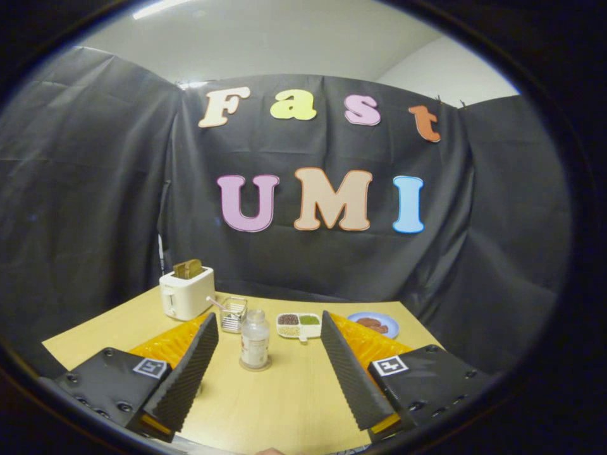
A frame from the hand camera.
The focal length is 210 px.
The estimated depth of the divided dish @ (x=299, y=324) from the camera is 61.1 centimetres.
Along the camera's viewing axis, the toaster @ (x=186, y=292) is 52.1 centimetres out.
The plate @ (x=374, y=324) is at a depth of 60.2 centimetres.
Of the point at (x=291, y=84) and the bottle @ (x=254, y=339), the camera is closer to the bottle @ (x=254, y=339).
Checking the point at (x=157, y=293) against the point at (x=179, y=242), the one with less depth is the point at (x=157, y=293).
